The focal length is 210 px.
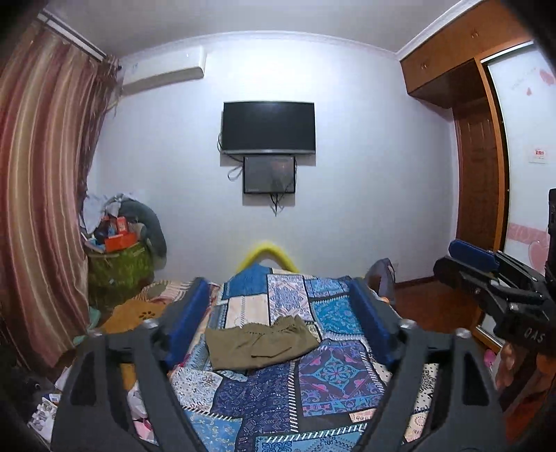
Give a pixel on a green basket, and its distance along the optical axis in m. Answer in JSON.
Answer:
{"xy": [118, 268], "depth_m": 1.205}

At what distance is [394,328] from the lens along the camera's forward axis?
6.7cm

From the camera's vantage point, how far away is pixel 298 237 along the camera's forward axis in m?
1.768

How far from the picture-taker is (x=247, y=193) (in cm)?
162.2

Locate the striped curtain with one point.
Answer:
(45,195)

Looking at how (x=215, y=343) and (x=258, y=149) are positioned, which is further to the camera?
(x=258, y=149)

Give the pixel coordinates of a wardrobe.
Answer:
(483, 174)

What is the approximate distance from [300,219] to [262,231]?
0.326 m

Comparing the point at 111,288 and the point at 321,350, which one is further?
the point at 111,288

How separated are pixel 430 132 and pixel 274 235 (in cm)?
199.5

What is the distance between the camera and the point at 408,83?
1.563m

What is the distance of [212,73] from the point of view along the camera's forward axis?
1.487m

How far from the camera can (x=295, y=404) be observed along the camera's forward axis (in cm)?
31.0

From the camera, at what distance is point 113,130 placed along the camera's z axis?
147.7 cm

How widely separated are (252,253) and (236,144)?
0.887 metres

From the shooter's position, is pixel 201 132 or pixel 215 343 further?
pixel 201 132

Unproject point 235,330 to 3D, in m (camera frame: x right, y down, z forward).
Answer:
(-0.144, 0.354, 0.641)

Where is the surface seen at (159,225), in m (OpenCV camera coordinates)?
(-0.990, 0.009, 1.577)

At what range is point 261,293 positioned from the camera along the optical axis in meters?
0.872

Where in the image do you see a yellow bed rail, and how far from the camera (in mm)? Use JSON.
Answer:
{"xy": [268, 252], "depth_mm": 1736}

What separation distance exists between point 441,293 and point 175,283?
2450mm
